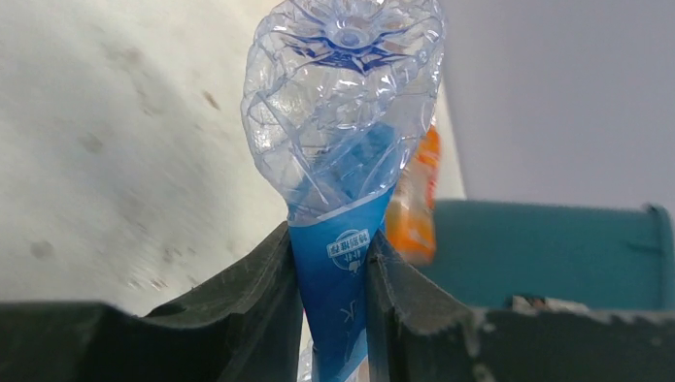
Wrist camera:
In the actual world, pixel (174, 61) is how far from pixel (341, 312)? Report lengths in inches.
6.0 in
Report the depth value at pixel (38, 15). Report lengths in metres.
0.153 m
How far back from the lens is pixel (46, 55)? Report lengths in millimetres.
156 mm
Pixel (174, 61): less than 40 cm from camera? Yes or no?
yes
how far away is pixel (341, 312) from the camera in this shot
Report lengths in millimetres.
123 mm
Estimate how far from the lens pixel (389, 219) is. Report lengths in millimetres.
371 mm
